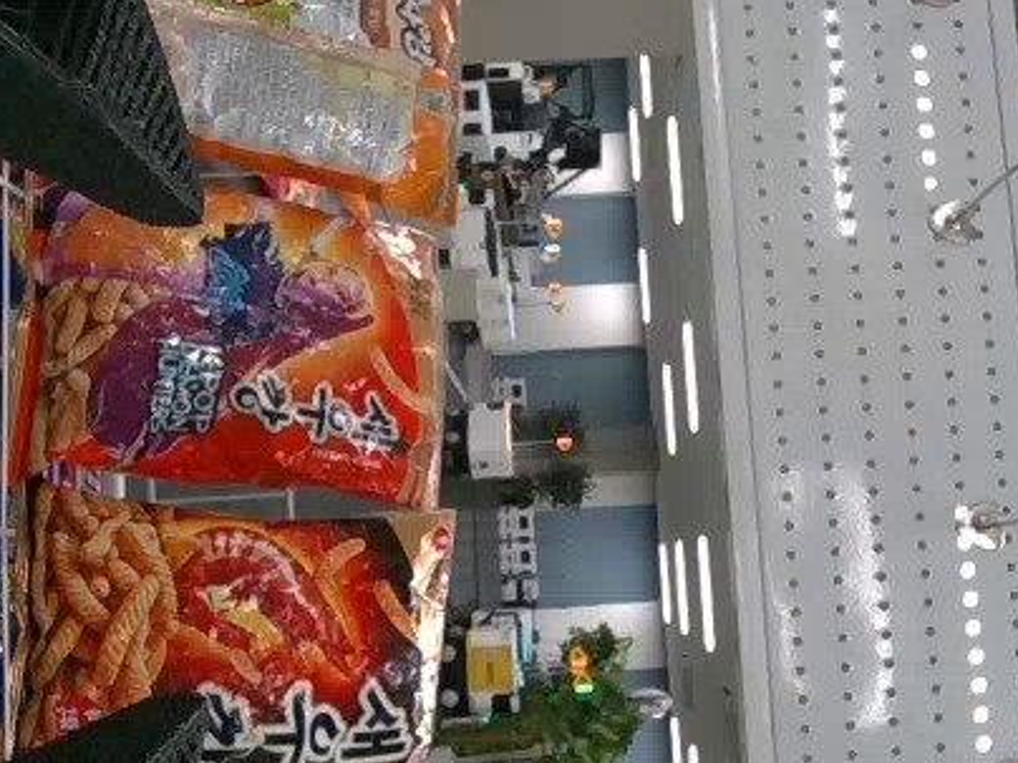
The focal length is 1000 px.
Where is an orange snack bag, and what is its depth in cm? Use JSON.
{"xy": [260, 346], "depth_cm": 48.9}
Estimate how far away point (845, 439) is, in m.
0.566
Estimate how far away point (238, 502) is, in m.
0.524
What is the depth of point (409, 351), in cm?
53.8
